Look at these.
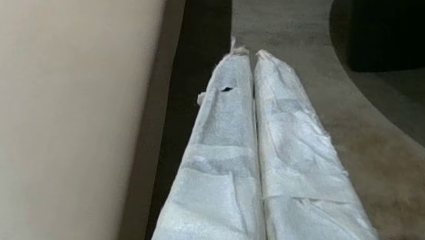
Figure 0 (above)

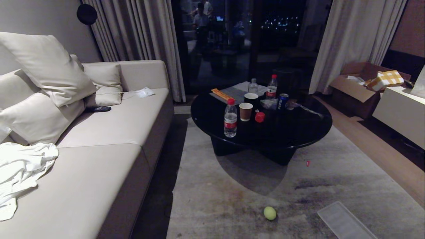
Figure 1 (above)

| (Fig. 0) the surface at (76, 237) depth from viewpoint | 39 cm |
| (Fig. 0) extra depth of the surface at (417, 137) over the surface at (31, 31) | 54 cm |
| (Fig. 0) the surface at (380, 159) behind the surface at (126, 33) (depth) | 47 cm |
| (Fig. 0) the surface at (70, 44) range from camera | 55 cm |
